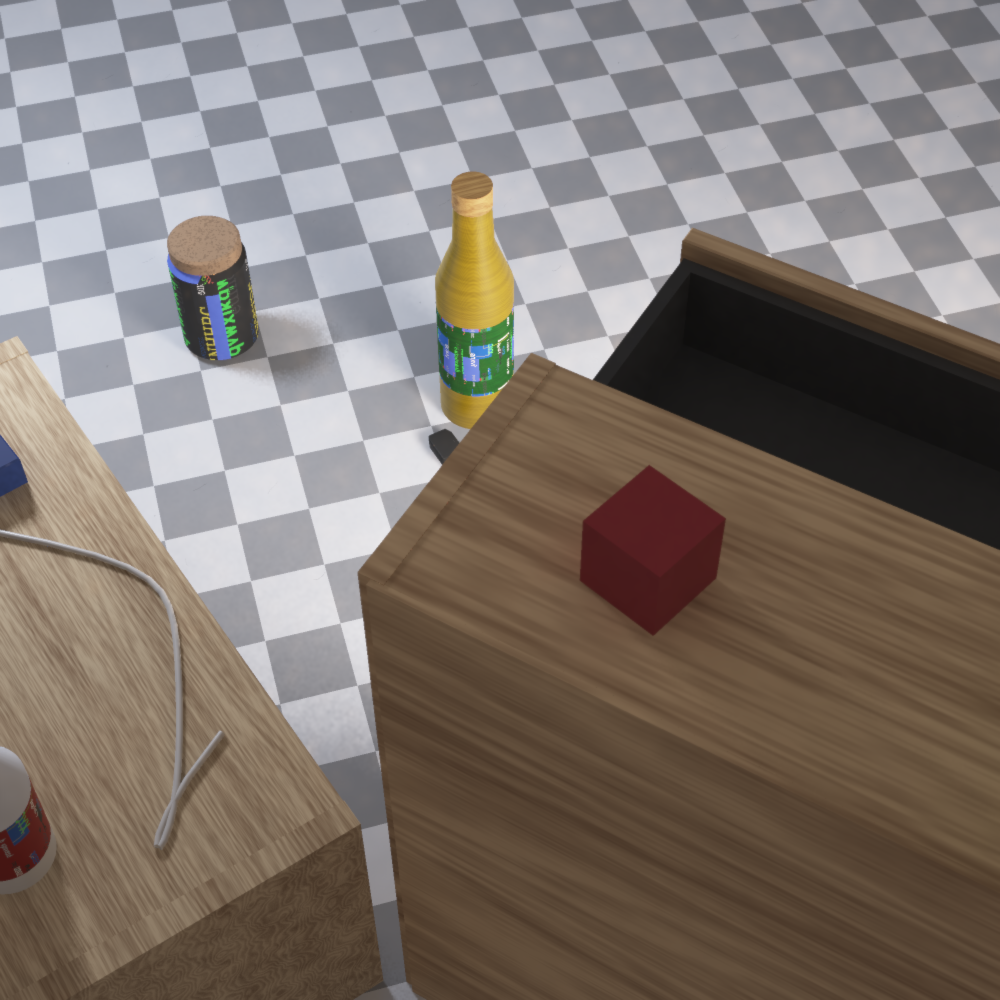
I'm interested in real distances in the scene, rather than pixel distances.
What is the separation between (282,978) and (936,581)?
47.5 centimetres

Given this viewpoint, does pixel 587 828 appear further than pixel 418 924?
No

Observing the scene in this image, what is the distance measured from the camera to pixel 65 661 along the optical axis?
3.231ft

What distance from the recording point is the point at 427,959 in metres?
1.020

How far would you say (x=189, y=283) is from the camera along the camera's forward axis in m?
1.348

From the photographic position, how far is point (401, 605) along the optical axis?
0.729 meters

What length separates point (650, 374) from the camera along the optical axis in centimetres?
90.5

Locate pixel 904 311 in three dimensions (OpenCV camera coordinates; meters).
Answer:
(0.205, -0.095, 0.858)

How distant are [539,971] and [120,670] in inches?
11.59

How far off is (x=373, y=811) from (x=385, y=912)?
2.95 inches

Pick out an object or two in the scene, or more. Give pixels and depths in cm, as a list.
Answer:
- bottle (473, 306): 126.4 cm
- plug (442, 444): 134.9 cm

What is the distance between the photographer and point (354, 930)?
1004mm

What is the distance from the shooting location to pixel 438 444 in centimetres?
134.9

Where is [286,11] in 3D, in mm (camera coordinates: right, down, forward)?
(-218, -499, 1729)

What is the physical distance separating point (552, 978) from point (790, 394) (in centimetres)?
34.7

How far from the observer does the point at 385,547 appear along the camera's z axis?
0.745 meters

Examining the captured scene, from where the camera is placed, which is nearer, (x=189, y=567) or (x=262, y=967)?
(x=262, y=967)

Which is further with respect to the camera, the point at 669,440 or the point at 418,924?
the point at 418,924
